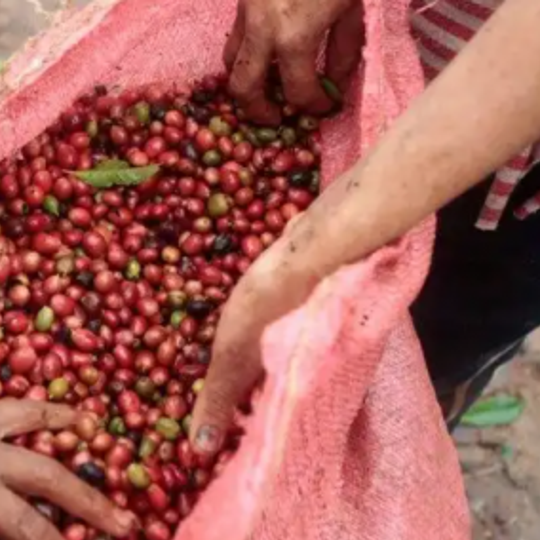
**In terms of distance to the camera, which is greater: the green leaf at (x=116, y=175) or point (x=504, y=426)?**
Point (x=504, y=426) is deeper.

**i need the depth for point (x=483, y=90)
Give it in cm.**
About 93.7 centimetres from the camera.

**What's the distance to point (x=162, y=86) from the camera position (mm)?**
The camera is 1231 millimetres from point (x=162, y=86).

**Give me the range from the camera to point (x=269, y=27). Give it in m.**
That's 1.134 metres.

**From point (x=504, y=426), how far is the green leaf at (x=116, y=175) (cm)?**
63.3 centimetres or so.

